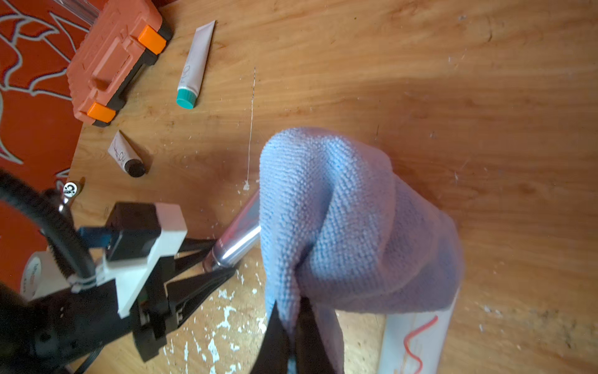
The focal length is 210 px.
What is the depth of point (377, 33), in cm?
25.0
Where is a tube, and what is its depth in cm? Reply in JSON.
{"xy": [190, 84], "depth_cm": 34.5}
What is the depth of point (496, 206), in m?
0.176
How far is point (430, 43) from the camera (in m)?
0.222
